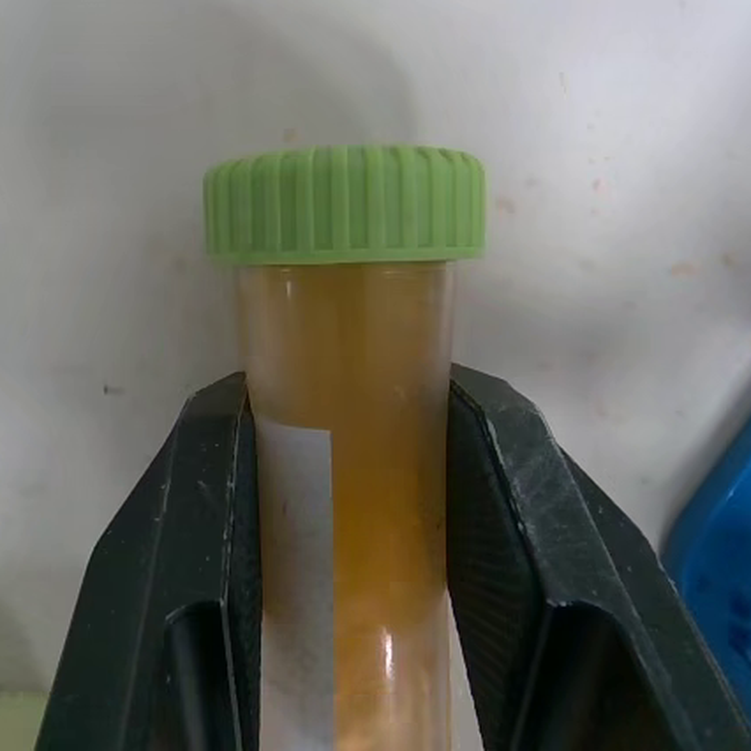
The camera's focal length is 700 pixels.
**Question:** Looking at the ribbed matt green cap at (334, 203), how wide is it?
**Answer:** around 0.012 meters

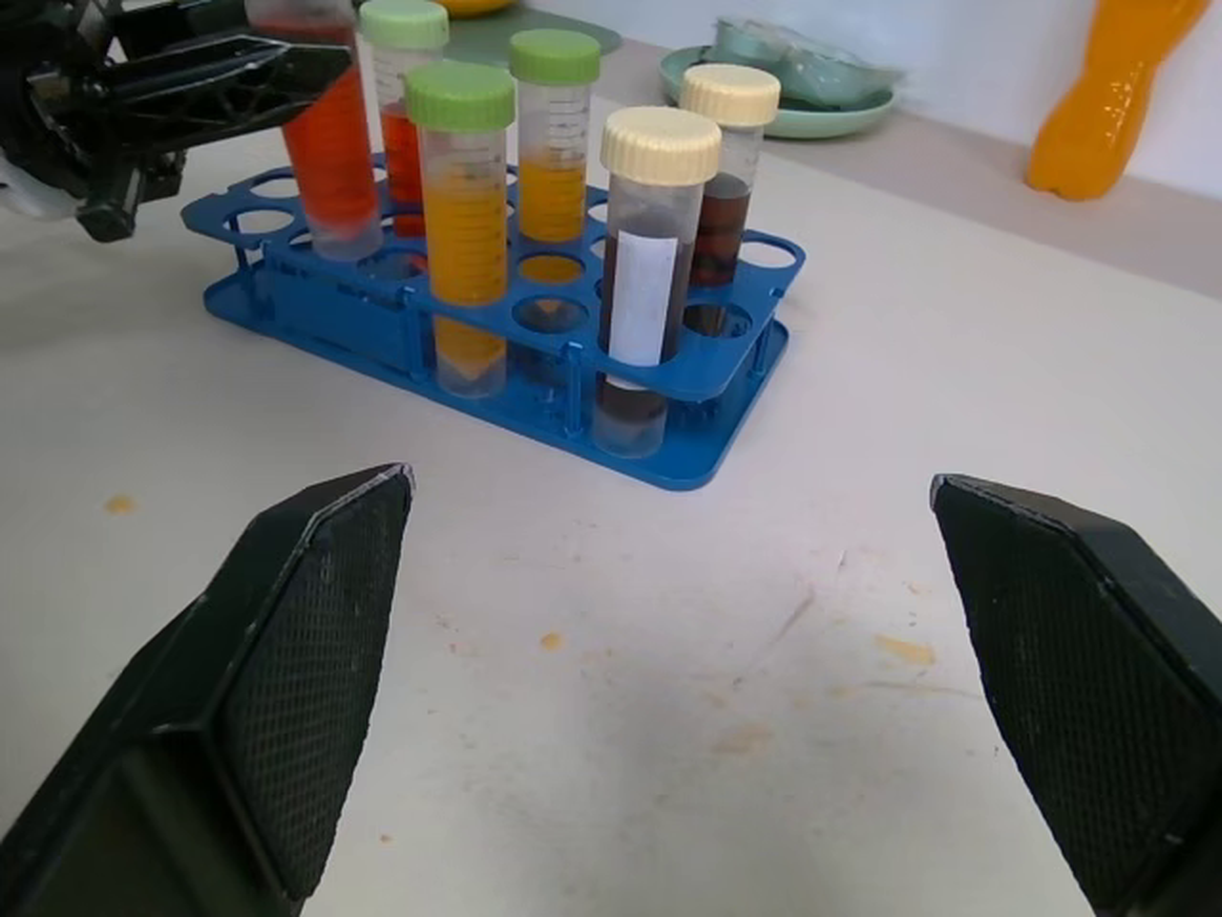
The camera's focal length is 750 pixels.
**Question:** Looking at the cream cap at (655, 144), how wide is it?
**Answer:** around 0.033 meters

